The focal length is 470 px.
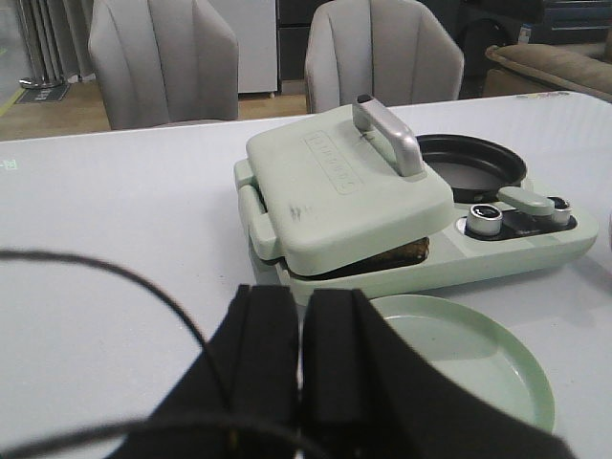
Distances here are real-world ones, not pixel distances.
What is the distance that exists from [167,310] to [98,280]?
97 millimetres

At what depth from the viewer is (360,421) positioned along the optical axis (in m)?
0.075

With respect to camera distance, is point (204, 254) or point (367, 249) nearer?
point (367, 249)

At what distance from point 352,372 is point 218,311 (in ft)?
1.317

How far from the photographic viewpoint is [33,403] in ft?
1.239

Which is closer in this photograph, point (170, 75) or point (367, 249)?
point (367, 249)

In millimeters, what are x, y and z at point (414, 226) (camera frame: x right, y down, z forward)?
(95, 16, 414)

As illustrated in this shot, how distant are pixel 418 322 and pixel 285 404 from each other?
0.394 meters

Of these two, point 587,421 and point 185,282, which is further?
point 185,282

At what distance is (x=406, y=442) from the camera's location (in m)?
0.062

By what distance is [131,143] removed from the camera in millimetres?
825

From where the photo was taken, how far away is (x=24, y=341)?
0.433 meters

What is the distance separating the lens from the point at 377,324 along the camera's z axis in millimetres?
93

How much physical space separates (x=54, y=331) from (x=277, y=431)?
45.1 cm

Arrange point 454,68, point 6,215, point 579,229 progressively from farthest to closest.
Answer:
1. point 454,68
2. point 6,215
3. point 579,229

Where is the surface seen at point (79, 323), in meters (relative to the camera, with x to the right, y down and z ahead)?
(-0.218, 0.111, 0.453)

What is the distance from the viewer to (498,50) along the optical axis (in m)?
1.817

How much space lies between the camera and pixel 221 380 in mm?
78

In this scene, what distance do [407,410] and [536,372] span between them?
1.226ft

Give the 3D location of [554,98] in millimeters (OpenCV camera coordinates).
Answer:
(552, -246, 1055)

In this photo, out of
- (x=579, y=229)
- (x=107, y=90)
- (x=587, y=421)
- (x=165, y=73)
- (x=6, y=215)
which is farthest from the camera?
(x=165, y=73)

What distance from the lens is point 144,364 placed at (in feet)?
1.350

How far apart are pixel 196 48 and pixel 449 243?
141.3 centimetres
